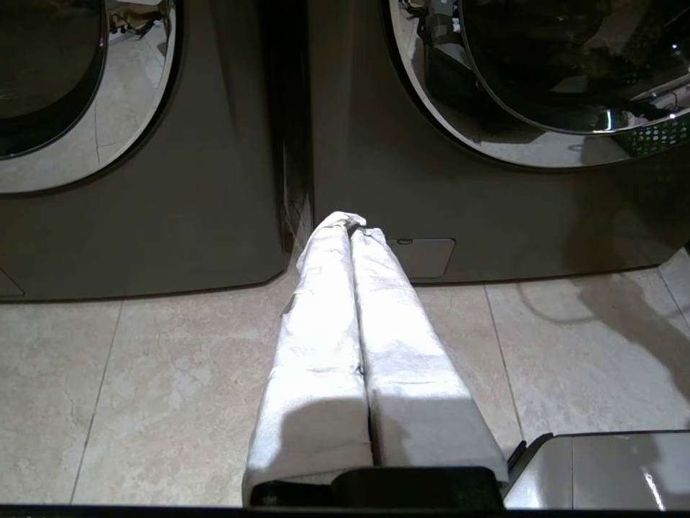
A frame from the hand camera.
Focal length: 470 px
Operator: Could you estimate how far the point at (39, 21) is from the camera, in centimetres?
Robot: 42.7
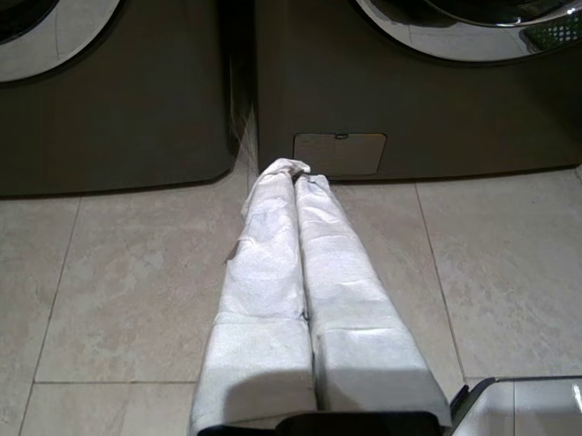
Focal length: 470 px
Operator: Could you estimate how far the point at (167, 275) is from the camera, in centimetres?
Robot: 81.2
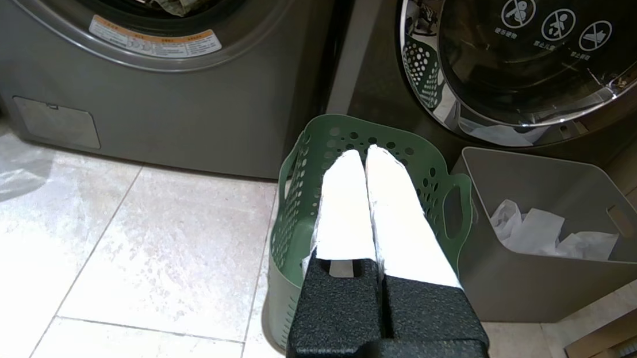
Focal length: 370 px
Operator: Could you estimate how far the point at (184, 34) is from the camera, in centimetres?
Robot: 71.8
